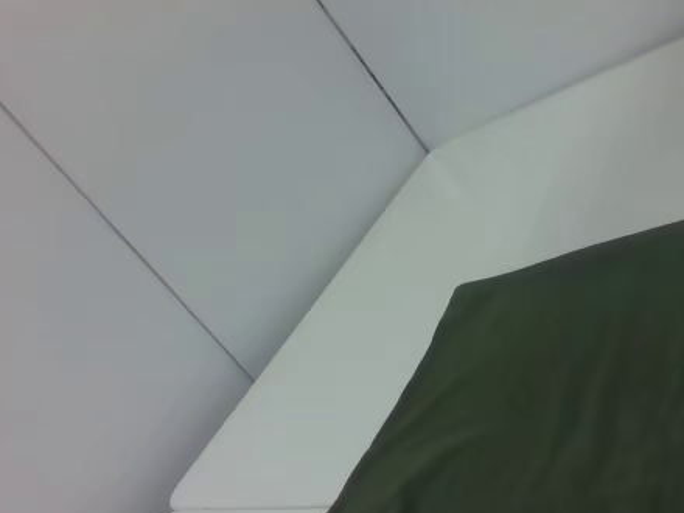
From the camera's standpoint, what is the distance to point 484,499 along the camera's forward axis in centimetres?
55.8

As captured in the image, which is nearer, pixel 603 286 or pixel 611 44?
pixel 603 286

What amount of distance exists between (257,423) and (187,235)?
223mm

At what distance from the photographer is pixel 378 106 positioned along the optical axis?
1141 mm

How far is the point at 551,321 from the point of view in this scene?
0.675 metres

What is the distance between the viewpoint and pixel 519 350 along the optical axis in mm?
669

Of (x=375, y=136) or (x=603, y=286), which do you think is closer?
(x=603, y=286)

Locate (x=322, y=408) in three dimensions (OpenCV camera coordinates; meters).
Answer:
(-0.017, 0.131, 0.809)

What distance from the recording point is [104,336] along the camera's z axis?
91.5 centimetres

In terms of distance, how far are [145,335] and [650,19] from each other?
23.17 inches

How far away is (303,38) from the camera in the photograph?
1087 millimetres

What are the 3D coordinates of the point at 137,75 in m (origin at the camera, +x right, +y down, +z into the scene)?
(-0.207, -0.183, 0.966)

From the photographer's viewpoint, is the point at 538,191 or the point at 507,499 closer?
the point at 507,499

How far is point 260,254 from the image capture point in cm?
102.7

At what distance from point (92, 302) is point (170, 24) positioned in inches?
11.97

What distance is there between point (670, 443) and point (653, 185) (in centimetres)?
29.6

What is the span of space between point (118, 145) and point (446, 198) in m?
0.346

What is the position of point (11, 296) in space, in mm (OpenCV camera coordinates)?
(-303, 37, 869)

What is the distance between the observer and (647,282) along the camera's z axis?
2.077 feet

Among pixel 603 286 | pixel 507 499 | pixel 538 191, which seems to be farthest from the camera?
pixel 538 191

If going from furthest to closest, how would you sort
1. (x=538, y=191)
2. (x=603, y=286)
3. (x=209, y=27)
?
(x=209, y=27), (x=538, y=191), (x=603, y=286)

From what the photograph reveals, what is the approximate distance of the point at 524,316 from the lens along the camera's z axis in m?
0.703

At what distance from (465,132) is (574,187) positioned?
32.4 cm
